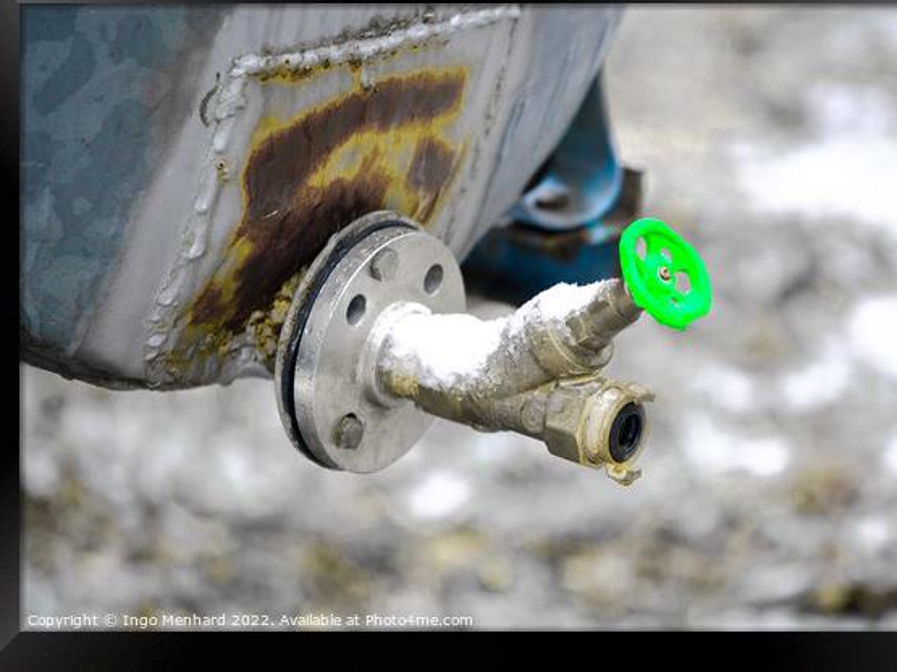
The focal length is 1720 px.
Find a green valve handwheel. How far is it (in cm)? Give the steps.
Location: (663, 272)
Edge pixels: (631, 223), (694, 320)
Span in the image = √((694 − 631)² + (320 − 223)²) = 116 px
Actual span ≈ 6.3 cm
Depth = focal length × actual span ÷ span in the image = 1720 × 6.3 ÷ 116 = 93.4 cm
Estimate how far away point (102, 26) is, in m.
0.916
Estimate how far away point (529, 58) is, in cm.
120.9
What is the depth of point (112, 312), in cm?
99.2
